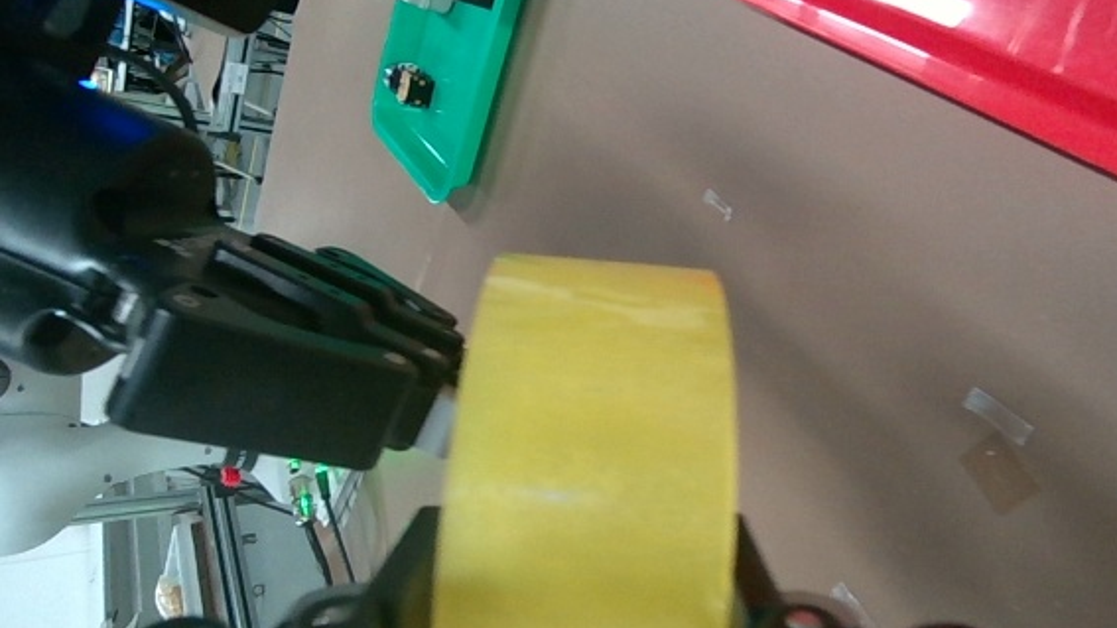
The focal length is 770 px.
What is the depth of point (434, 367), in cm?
22.8
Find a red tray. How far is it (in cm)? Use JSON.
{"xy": [1009, 12], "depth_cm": 33.6}
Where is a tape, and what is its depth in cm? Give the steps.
Position in the image: (588, 514)
Opposite edges: (446, 496), (733, 515)
Size in the image = sqrt((733 - 446)**2 + (515 - 496)**2) = 288 px
Physical size ~ 4.8 cm
Distance = focal length * physical size / size in the image = 770 * 4.8 / 288 = 12.8 cm
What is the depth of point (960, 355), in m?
0.35
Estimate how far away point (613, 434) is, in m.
0.13
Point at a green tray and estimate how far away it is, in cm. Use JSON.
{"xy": [461, 44], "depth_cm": 77.1}
